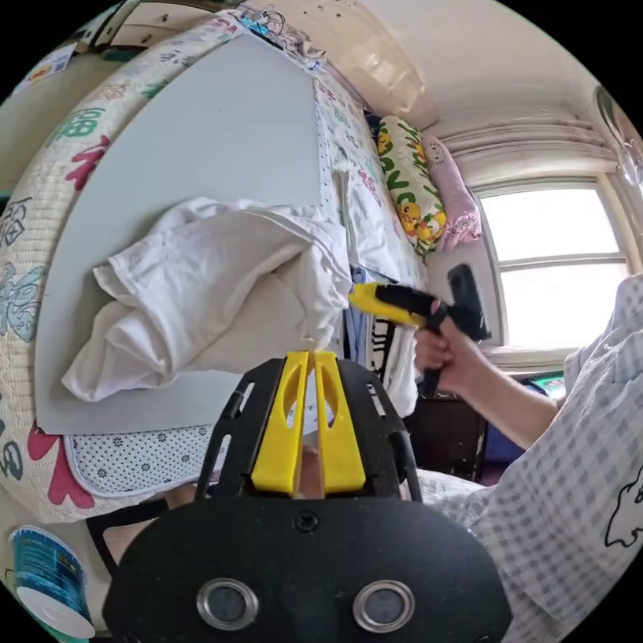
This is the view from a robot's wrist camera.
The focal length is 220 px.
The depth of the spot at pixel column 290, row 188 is 48.6 cm.
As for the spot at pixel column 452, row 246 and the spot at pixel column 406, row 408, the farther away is the spot at pixel column 452, row 246.
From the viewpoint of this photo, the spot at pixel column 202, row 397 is 26.0 cm away.
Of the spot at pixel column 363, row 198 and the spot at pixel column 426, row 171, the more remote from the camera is the spot at pixel column 426, row 171.
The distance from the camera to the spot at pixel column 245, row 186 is 37.8 cm.
